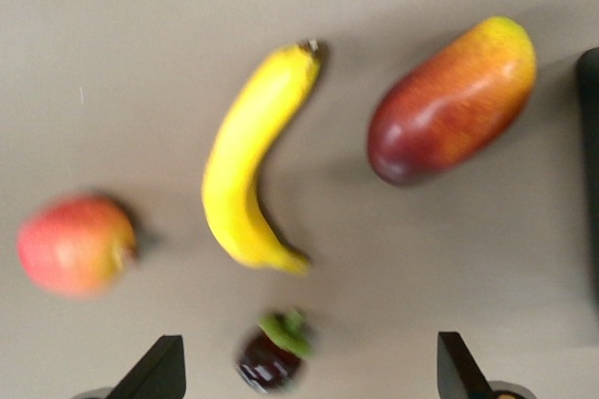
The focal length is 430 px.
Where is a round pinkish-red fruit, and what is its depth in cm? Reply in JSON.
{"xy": [76, 244], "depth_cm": 31.9}
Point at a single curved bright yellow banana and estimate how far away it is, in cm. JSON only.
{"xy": [249, 160], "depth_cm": 29.8}
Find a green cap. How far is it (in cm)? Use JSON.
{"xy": [282, 334], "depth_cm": 38.2}
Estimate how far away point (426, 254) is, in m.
0.354
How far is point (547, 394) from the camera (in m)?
0.410
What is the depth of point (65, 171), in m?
0.361
